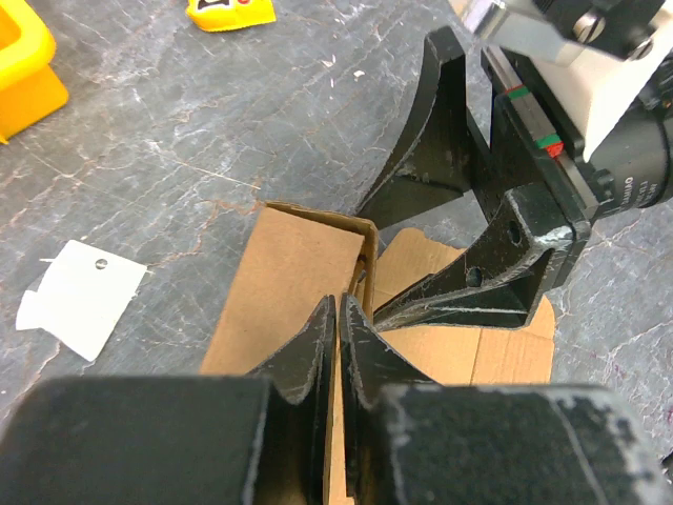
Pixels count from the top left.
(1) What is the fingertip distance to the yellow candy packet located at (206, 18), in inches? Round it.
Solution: 10 in
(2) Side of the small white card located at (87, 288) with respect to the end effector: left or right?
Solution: left
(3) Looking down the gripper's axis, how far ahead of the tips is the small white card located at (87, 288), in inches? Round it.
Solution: 3 in
